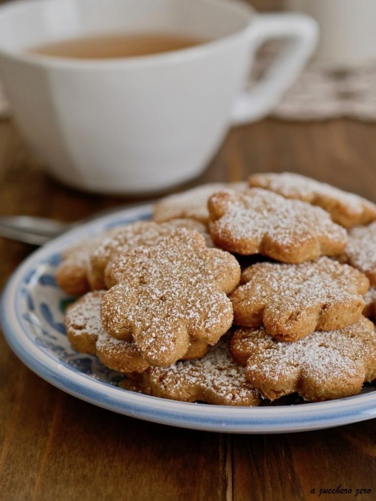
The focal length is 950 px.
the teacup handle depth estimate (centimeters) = 47
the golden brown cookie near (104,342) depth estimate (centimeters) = 29
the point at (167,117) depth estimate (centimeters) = 42
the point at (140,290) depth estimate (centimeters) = 29
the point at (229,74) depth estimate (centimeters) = 42
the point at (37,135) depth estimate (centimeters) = 43
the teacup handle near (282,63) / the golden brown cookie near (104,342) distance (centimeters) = 23
